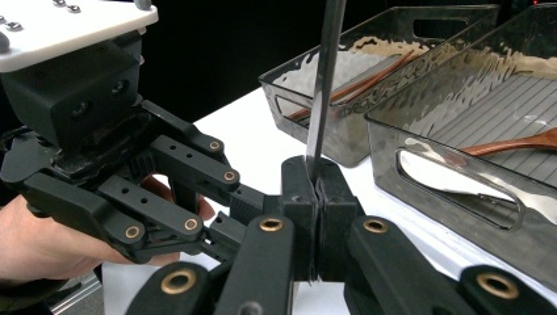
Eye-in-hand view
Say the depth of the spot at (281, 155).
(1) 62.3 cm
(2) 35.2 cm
(2)
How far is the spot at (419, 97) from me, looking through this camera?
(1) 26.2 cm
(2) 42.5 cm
(1)
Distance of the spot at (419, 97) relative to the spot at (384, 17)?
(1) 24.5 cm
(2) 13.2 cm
(1)
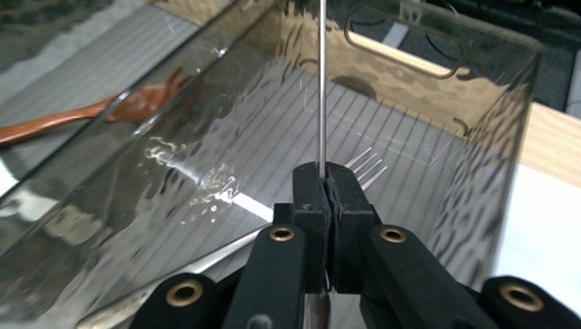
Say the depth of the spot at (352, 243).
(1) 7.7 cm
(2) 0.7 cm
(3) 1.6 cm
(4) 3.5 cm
(1)
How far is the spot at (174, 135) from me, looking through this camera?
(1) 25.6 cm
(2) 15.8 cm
(2)
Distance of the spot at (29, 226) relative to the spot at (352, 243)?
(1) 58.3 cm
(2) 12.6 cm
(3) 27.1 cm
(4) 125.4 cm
(2)
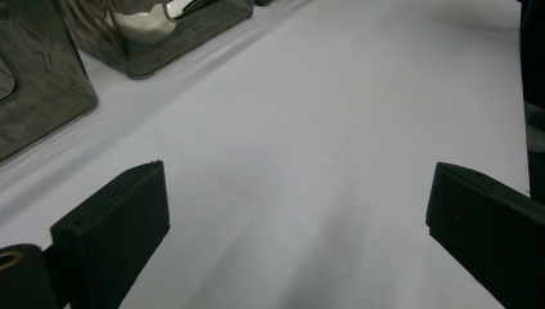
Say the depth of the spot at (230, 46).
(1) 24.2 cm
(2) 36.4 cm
(1)
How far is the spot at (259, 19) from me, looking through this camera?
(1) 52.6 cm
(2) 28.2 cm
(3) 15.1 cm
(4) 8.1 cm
(2)
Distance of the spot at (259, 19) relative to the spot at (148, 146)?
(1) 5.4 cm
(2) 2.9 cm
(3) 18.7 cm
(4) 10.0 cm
(3)
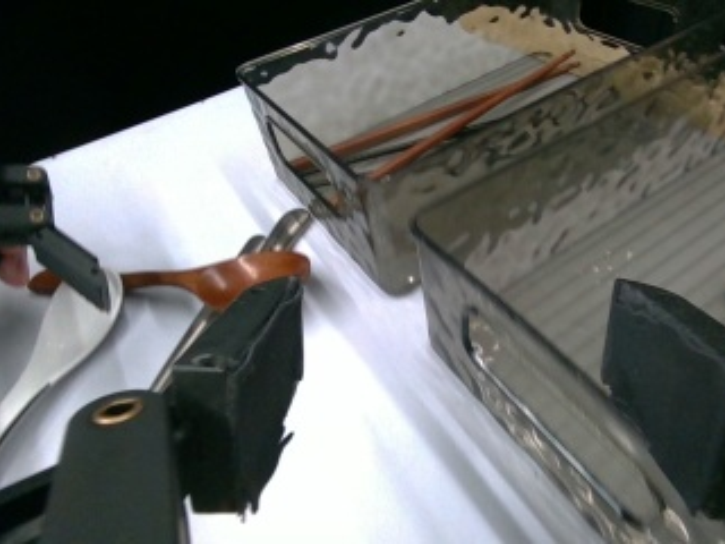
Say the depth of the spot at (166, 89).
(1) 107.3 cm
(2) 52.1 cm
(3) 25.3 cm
(2)
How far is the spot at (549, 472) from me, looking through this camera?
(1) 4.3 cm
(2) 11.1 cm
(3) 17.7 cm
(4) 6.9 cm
(3)
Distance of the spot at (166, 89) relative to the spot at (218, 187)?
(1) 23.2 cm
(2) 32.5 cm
(1)
